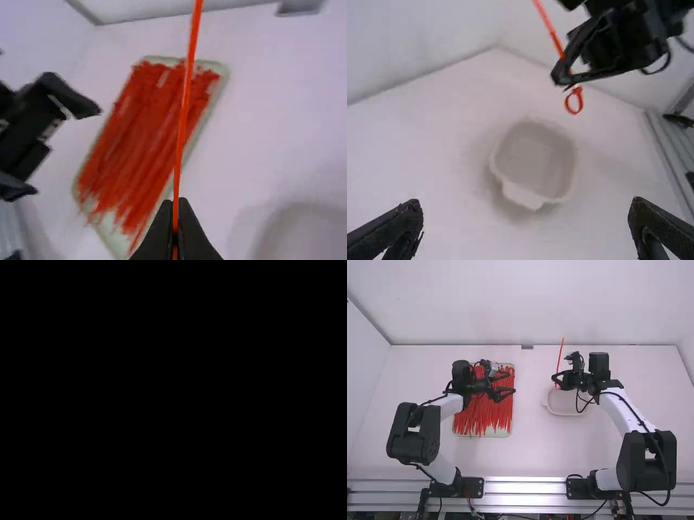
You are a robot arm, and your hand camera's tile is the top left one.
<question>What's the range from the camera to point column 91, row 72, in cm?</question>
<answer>The camera is 69.4 cm from point column 91, row 72.</answer>
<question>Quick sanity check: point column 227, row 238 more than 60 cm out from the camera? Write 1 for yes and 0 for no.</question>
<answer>0</answer>
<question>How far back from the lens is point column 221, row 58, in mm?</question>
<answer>Close to 384 mm.</answer>
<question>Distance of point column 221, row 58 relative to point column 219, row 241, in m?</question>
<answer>~0.297 m</answer>
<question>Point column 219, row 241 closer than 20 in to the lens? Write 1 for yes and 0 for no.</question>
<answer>1</answer>
